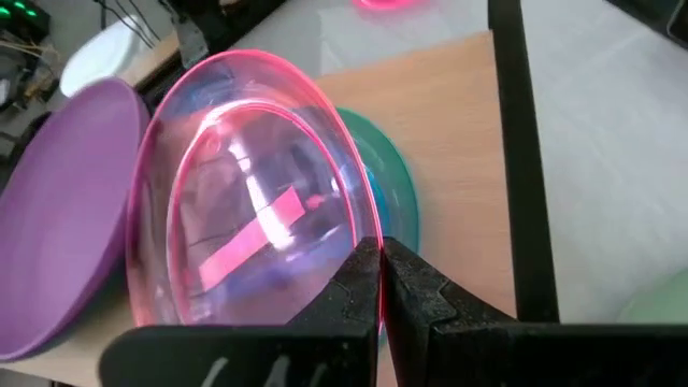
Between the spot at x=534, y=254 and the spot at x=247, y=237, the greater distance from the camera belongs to the spot at x=247, y=237.
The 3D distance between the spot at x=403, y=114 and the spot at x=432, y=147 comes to 2.8 cm.
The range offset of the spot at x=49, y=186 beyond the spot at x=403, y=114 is 9.4 cm.
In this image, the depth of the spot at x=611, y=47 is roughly 29.5 cm.
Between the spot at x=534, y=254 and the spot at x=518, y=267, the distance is 0.6 cm.
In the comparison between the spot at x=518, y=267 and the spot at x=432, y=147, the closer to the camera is the spot at x=518, y=267.
